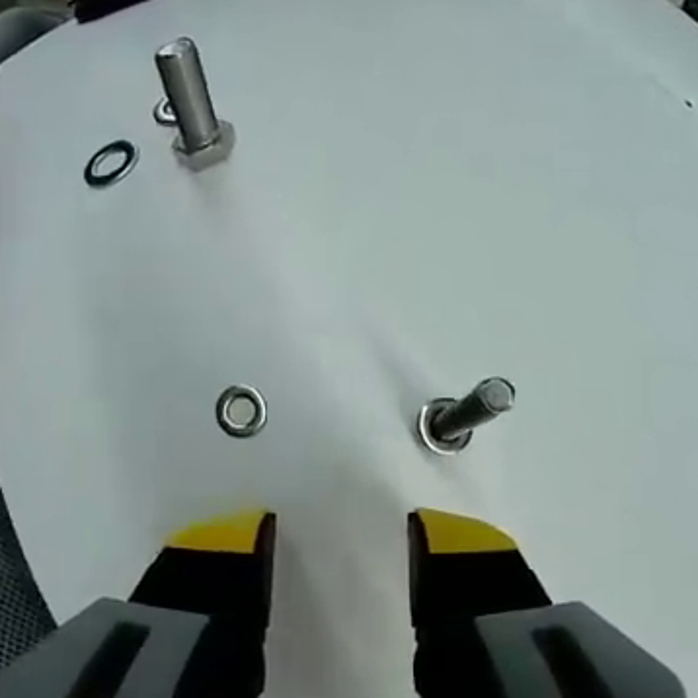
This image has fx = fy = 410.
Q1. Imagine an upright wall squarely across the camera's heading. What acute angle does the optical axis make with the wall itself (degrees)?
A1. 19°.

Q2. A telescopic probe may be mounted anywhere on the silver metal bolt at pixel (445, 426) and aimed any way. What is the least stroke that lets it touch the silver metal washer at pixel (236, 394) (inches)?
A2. 2.2 inches.

